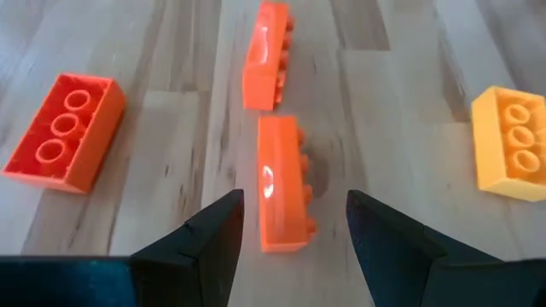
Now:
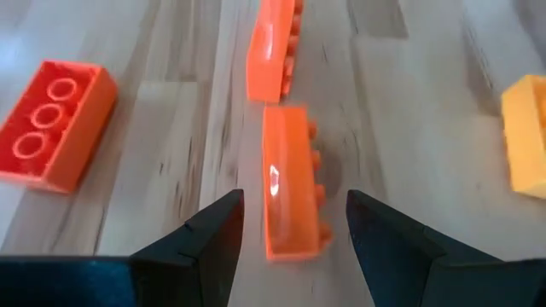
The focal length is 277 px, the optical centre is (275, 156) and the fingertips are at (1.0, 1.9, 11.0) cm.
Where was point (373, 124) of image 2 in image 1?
[357, 130]
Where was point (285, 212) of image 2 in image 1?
[279, 208]
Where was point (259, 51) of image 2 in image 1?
[254, 65]
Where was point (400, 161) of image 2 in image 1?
[381, 164]
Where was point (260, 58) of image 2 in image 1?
[255, 71]
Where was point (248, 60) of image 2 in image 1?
[244, 73]
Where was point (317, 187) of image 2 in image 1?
[305, 186]
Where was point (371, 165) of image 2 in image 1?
[355, 167]
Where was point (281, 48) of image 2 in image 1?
[273, 62]
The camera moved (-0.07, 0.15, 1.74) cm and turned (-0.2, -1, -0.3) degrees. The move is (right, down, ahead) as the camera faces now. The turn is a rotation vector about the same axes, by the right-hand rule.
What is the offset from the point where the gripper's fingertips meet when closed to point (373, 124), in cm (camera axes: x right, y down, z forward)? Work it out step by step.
Same point in image 1: (357, 130)
Lens distortion: small
Without the rotation = (357, 130) rotated by (0.2, 1, 0.3) degrees = (362, 129)
Disparity in x = 362 - 373 = -11 px
Pixels from centre = 362 - 275 = 87 px
Depth = (focal length * move right - pixels from centre * move ahead) / disparity = (277 * (-0.07) - 87 * 1.74) / (-11) = (-19.39 - 151.38) / (-11) = -170.77 / (-11) = 15.5 cm
Right of the camera = (x - centre x) * depth / focal length = (373 - 275) * 15.5 / 277 = 5.5 cm
Down from the camera = (y - centre y) * depth / focal length = (124 - 156) * 15.5 / 277 = -1.8 cm
Offset = (right, down, depth) - fingertips = (5.5, -1.8, 15.5) - (1.0, 1.9, 11.0) = (4.5, -3.7, 4.5) cm
Would the fingertips close on that exact spot? no
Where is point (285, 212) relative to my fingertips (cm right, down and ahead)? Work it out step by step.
Same point in image 1: (279, 208)
Lens distortion: small
Without the rotation = (279, 208) rotated by (0.2, 1, 0.3) degrees = (284, 207)
Disparity in y = 207 - 212 = -5 px, too small to triangulate
Estimated depth ≈ 10.8 cm
Right of the camera = (x - centre x) * depth / focal length = (285 - 275) * 10.8 / 277 = 0.4 cm
Down from the camera = (y - centre y) * depth / focal length = (212 - 156) * 10.8 / 277 = 2.2 cm
Offset = (right, down, depth) - fingertips = (0.4, 2.2, 10.8) - (1.0, 1.9, 11.0) = (-0.6, 0.3, -0.2) cm
Would the fingertips close on that exact spot? yes
